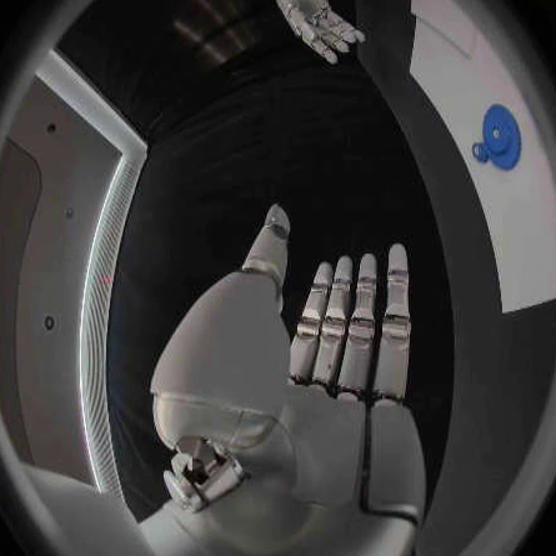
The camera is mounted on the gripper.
How far is the spot at [254, 126] from me, looking through this camera? (Unit: m)
=> Roughly 0.787m
Camera-to-spot at [174, 211] range? (Unit: m)
=> Roughly 0.932m
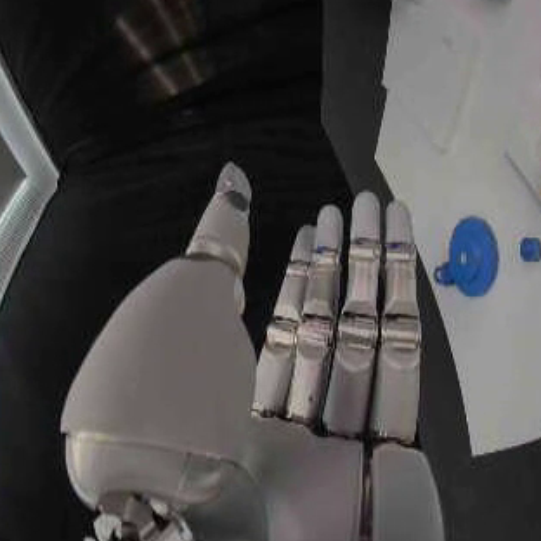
How far is the spot at [311, 89] from me, looking through this camera? (Unit: m)
=> Roughly 0.982m
Camera-to-spot at [245, 106] range? (Unit: m)
=> Roughly 1.062m
